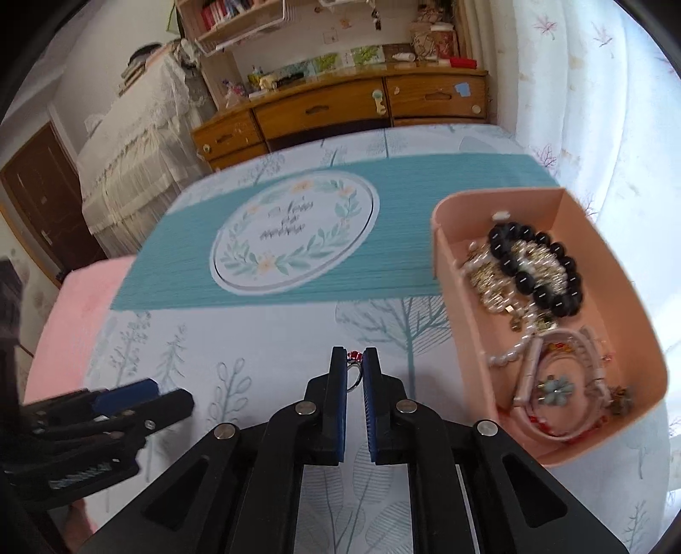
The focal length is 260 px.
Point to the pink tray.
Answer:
[443, 273]

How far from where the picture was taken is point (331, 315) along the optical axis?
19.2 cm

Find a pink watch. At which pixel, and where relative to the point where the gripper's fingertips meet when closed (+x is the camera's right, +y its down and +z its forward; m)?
(558,375), offset (0.131, 0.016, -0.008)

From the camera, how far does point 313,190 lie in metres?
0.309

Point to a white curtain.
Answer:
[596,107]

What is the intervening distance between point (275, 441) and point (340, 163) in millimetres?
359

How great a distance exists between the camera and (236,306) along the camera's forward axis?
221mm

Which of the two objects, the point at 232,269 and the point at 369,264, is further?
the point at 232,269

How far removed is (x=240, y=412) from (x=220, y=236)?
0.231m

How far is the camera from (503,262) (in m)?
0.144

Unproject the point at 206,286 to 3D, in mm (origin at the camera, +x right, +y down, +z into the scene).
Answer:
(-154, -7, 249)

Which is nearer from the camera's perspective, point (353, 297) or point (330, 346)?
point (330, 346)

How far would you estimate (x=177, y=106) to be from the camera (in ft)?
2.624

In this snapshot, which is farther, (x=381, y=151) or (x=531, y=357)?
(x=381, y=151)

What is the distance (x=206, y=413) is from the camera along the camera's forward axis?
0.163 m

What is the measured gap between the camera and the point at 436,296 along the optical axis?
0.593ft

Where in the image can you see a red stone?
(355, 354)

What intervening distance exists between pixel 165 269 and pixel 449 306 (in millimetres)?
353

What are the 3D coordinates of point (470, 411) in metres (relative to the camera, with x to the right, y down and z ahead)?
(0.067, 0.066, 0.125)

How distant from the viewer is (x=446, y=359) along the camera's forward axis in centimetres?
15.2

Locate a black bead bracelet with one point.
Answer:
(534,269)

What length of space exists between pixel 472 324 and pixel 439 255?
6.2 centimetres
